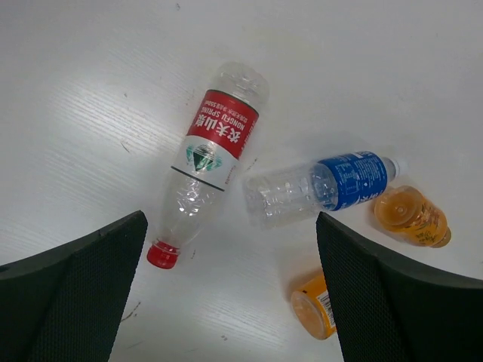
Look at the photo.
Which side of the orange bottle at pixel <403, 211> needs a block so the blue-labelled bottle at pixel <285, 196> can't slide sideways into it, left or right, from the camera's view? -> left
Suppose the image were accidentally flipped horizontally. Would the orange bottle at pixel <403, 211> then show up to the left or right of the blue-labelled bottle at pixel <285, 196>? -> left
